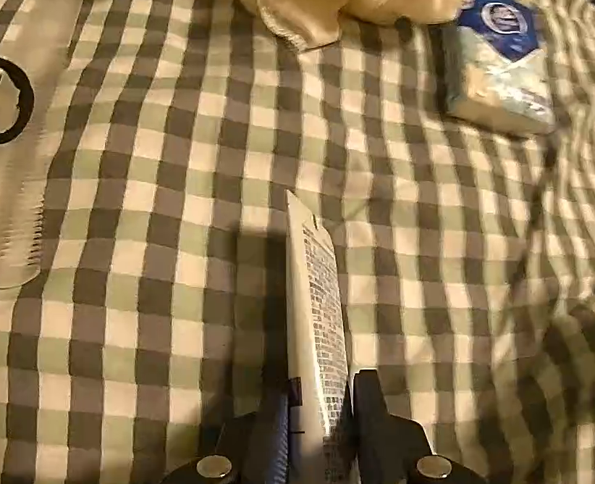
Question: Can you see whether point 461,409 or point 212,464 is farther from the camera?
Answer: point 461,409

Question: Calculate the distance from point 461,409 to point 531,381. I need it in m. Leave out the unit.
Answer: 0.032

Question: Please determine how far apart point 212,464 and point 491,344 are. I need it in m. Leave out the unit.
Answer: 0.107

